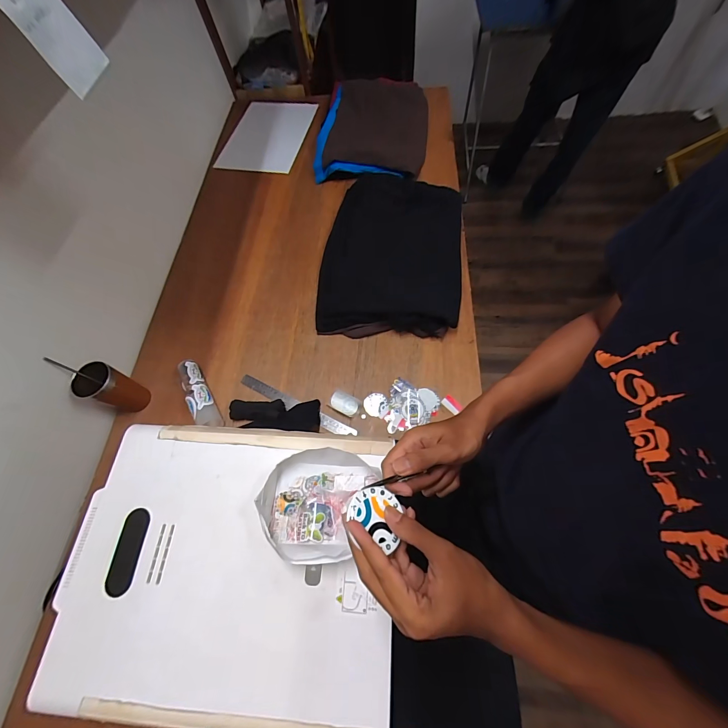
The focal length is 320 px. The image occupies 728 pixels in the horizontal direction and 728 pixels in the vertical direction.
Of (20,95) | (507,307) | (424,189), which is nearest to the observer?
(20,95)

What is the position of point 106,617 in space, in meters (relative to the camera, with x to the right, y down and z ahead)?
(-0.386, 0.379, 0.481)

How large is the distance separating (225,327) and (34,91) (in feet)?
1.909

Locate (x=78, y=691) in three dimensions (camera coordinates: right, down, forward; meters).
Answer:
(-0.395, 0.454, 0.446)

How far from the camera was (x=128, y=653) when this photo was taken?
0.459 m

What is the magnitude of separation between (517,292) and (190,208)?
1593mm

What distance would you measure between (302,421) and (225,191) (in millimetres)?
852

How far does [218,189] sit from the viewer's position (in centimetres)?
108.3

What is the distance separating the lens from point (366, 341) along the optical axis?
83.7cm

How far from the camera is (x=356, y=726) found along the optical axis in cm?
41.7

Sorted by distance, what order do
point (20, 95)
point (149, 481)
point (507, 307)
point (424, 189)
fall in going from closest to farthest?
point (149, 481) → point (20, 95) → point (424, 189) → point (507, 307)

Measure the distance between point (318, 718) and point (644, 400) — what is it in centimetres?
54.7

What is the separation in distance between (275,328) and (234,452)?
0.383 meters

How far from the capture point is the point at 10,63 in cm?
59.9

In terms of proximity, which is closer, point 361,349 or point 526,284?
point 361,349

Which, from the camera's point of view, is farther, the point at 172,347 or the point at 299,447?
the point at 172,347

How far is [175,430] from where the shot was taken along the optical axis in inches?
23.40

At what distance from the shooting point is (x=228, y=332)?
0.867 meters

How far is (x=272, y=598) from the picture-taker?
1.567ft

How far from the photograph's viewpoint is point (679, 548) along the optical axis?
0.738 feet

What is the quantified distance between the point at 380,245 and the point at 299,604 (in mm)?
946

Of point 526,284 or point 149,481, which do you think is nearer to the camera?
point 149,481

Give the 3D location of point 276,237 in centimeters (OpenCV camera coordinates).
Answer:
(-27.5, -39.7, 101.2)
